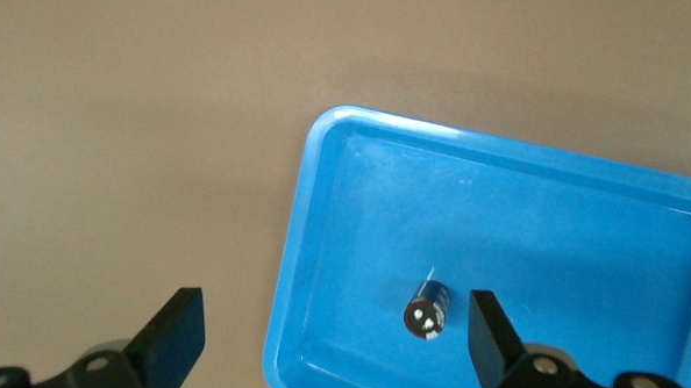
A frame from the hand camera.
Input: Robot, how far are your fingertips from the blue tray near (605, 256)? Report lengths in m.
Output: 0.256
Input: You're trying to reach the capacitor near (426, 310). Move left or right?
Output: right
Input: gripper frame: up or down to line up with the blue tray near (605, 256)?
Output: down
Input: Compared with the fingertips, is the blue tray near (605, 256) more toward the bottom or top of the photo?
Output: top
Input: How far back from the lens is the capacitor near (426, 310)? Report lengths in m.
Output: 0.327
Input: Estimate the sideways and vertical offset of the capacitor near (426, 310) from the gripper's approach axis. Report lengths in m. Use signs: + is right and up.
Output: [0.055, -0.073]
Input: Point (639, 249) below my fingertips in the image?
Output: no
